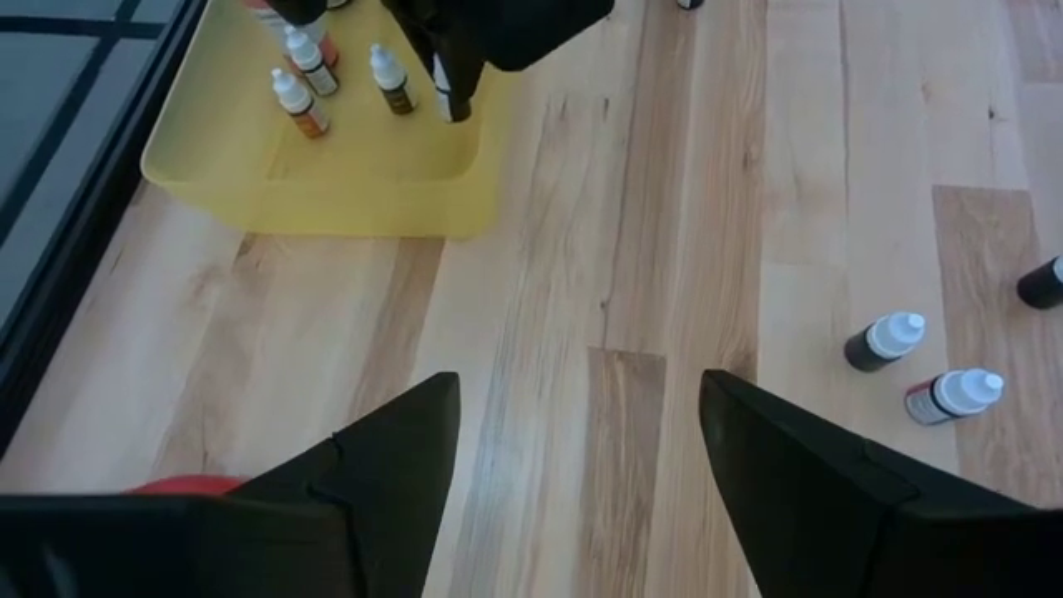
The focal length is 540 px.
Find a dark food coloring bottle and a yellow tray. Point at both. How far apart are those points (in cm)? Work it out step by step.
Dark food coloring bottle: at (1038, 288), depth ≈ 25.0 cm
Yellow tray: at (334, 185), depth ≈ 26.6 cm
Gap in the image plane ≈ 34.0 cm
Depth gap = 26.6 - 25.0 = 1.6 cm
Straight-line distance = sqrt(gap in the image plane^2 + depth gap^2) = sqrt(34.0^2 + 1.6^2) = 34.0 cm
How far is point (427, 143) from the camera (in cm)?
34.1
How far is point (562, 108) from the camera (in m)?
0.34
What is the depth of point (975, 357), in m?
0.25
